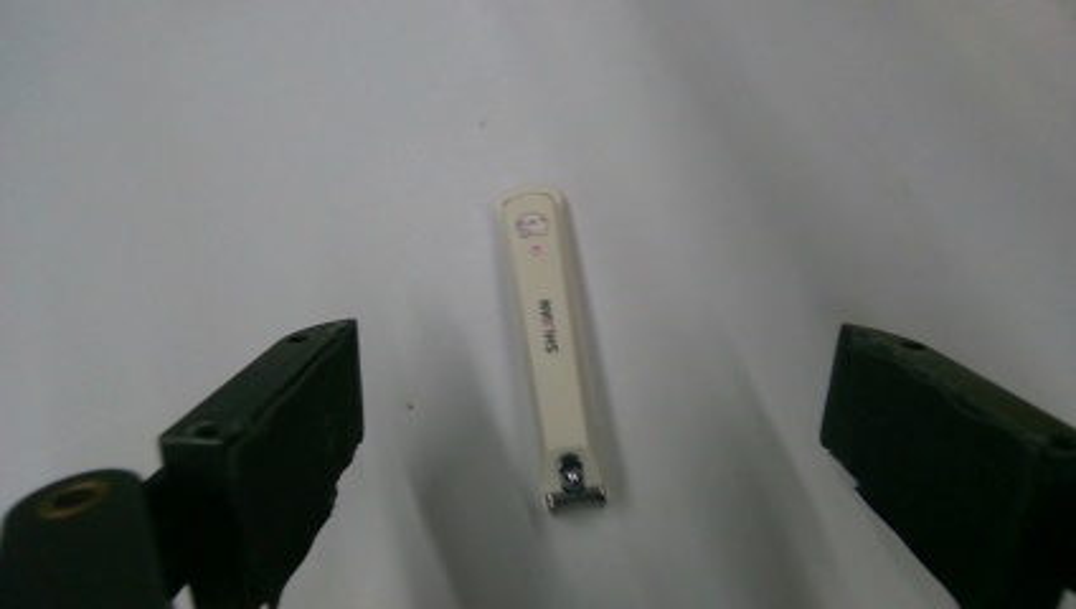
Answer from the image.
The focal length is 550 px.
The slim white nail clipper — how wide is it in reality? A rough figure will do. Write numbers in words.

One centimetre.

Figure out the length of the slim white nail clipper. A rough figure will do. Write numbers in words.

Seven centimetres.

